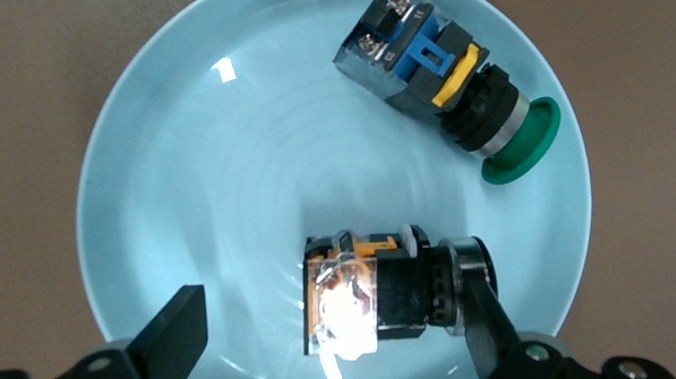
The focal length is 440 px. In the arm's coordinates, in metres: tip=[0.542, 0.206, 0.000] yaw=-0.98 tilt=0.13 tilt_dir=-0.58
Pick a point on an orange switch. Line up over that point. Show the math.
Orange switch: at (379, 295)
Going straight down, the gripper lands at: (338, 292)
Offset right in the image ≈ 0.012 m
Offset up in the image ≈ 0.006 m
Image right, in the arm's axes = (cos(yaw), sin(yaw)) = (cos(-0.98), sin(-0.98)) = (0.557, -0.830)
Image up, in the arm's axes = (-sin(yaw), cos(yaw)) = (0.830, 0.557)
Move = offset right * image right + offset up * image up = 0.012 * (0.557, -0.830) + 0.006 * (0.830, 0.557) = (0.012, -0.007) m
Target = tip + move = (0.542, 0.206) + (0.012, -0.007) = (0.554, 0.199) m
Length of the move = sqrt(0.012^2 + (-0.007)^2) = 0.014 m
Already lined up (within 0.02 m)? 0.014 < 0.02, so yes
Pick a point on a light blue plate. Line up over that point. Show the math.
Light blue plate: at (171, 145)
Going straight down, the gripper lands at: (338, 292)
Offset right in the image ≈ -0.060 m
Offset up in the image ≈ 0.057 m
Image right, in the arm's axes = (cos(yaw), sin(yaw)) = (cos(-0.98), sin(-0.98)) = (0.557, -0.830)
Image up, in the arm's axes = (-sin(yaw), cos(yaw)) = (0.830, 0.557)
Move = offset right * image right + offset up * image up = -0.060 * (0.557, -0.830) + 0.057 * (0.830, 0.557) = (0.014, 0.082) m
Target = tip + move = (0.542, 0.206) + (0.014, 0.082) = (0.556, 0.288) m
Length of the move = sqrt(0.014^2 + 0.082^2) = 0.083 m
Already lined up (within 0.02 m)? 0.083 >= 0.02, so no
